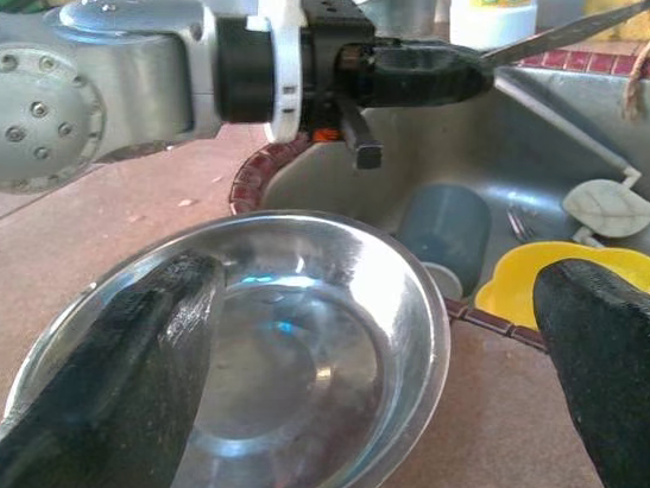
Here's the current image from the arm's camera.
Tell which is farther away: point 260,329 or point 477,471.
My answer is point 260,329.
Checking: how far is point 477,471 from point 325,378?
They're about 0.06 m apart.
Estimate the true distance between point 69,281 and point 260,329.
It comes to 0.13 m.
